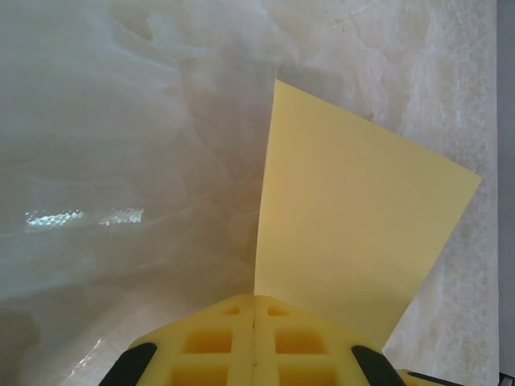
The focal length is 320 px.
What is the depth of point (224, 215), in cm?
12.7
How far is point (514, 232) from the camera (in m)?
0.487
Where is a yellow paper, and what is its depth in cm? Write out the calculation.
Pixel: (362, 205)
Opposite edges: (264, 185), (433, 262)
Apparent size = sqrt((433 - 264)^2 + (262 - 185)^2) = 186 px
Physical size ≈ 6.8 cm
Distance = focal length * physical size / apparent size = 320 * 6.8 / 186 = 11.7 cm
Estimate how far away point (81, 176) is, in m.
0.092
